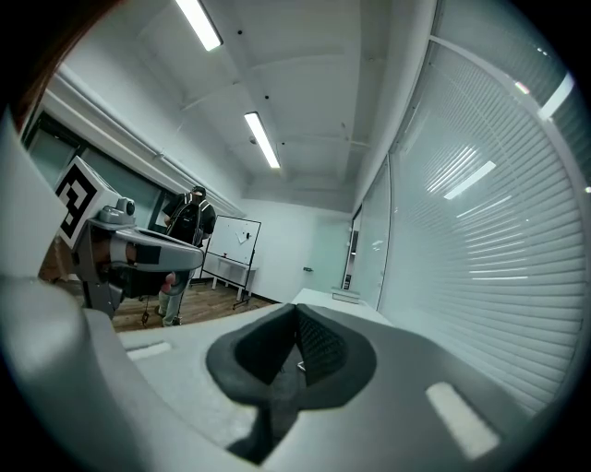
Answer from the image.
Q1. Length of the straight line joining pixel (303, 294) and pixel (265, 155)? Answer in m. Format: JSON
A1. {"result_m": 2.51}

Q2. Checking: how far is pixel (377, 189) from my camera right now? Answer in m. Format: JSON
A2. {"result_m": 1.59}

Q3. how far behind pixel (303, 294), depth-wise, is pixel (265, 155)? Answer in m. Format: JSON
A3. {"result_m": 1.37}

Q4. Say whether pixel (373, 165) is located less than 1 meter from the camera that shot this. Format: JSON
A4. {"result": false}

